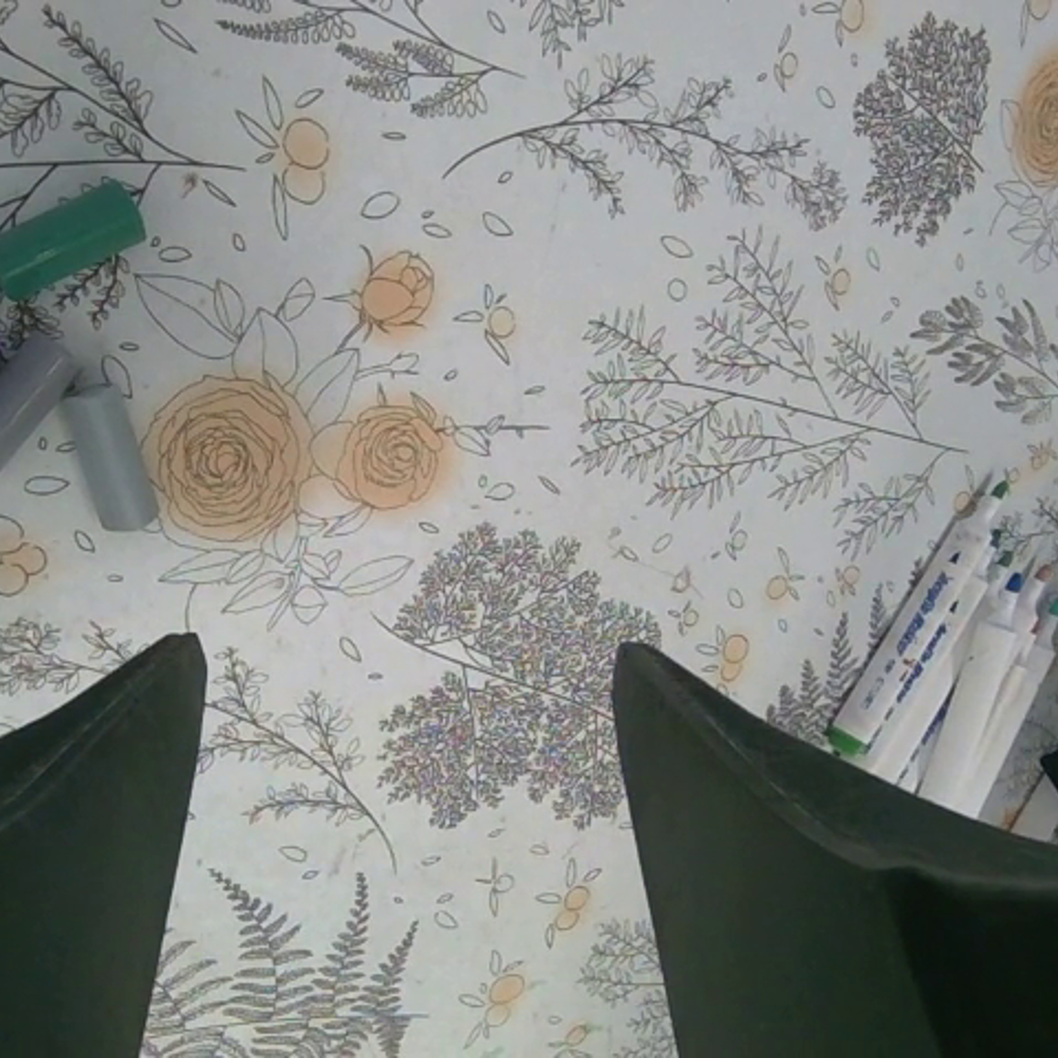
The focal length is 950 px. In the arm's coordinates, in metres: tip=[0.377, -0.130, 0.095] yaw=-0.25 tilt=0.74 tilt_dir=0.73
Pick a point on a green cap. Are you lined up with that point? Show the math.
Green cap: at (89, 230)
Going straight down, the gripper lands at: (252, 526)
Gap right in the image ≈ -0.031 m
Gap up in the image ≈ 0.066 m
Image right, in the arm's axes = (cos(yaw), sin(yaw)) = (cos(-0.25), sin(-0.25)) = (0.969, -0.247)
Image up, in the arm's axes = (-sin(yaw), cos(yaw)) = (0.247, 0.969)
Move = gap right · image right + gap up · image up = -0.031 · (0.969, -0.247) + 0.066 · (0.247, 0.969) = (-0.014, 0.072) m
New position = tip + move = (0.377, -0.130) + (-0.014, 0.072) = (0.363, -0.058) m
Length of the move = √((-0.014)² + 0.072²) = 0.073 m
Lined up (within 0.02 m)? 0.073 ≥ 0.02, so no
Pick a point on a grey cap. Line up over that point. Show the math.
Grey cap: at (95, 413)
Going straight down, the gripper lands at: (252, 526)
Gap right in the image ≈ -0.034 m
Gap up in the image ≈ 0.031 m
Image right, in the arm's axes = (cos(yaw), sin(yaw)) = (cos(-0.25), sin(-0.25)) = (0.969, -0.247)
Image up, in the arm's axes = (-sin(yaw), cos(yaw)) = (0.247, 0.969)
Move = gap right · image right + gap up · image up = -0.034 · (0.969, -0.247) + 0.031 · (0.247, 0.969) = (-0.025, 0.038) m
New position = tip + move = (0.377, -0.130) + (-0.025, 0.038) = (0.352, -0.092) m
Length of the move = √((-0.025)² + 0.038²) = 0.045 m
Lined up before the move (within 0.02 m)? 0.045 ≥ 0.02, so no
